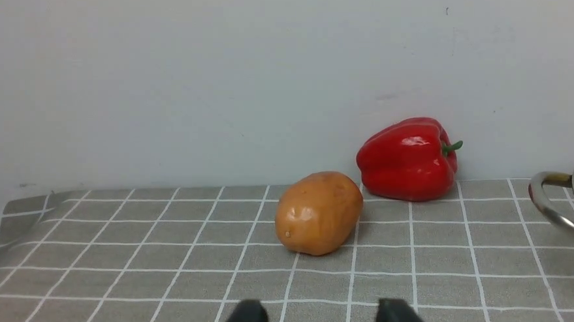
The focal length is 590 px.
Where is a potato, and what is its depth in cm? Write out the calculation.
Pixel: (318, 214)
Edges: (277, 204), (358, 220)
Size in the image = sqrt((358 - 277)^2 + (220 - 204)^2) = 83 px
Actual size: about 6.8 cm
Distance from the camera = focal length * actual size / size in the image = 590 * 6.8 / 83 = 48.3 cm
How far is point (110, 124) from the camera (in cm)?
60.2
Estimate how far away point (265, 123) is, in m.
0.586
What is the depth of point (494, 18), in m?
0.519
